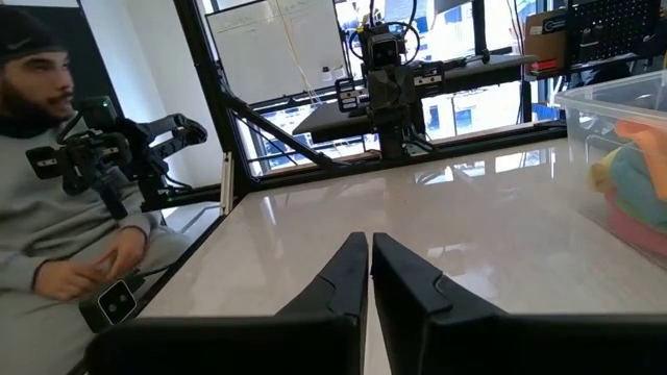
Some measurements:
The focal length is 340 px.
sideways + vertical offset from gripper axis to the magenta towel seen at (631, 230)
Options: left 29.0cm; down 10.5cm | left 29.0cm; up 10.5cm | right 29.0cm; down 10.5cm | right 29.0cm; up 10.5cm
right 29.0cm; down 10.5cm

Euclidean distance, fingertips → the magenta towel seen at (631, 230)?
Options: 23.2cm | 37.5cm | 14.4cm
37.5cm

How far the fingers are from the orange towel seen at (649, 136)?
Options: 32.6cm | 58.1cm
32.6cm

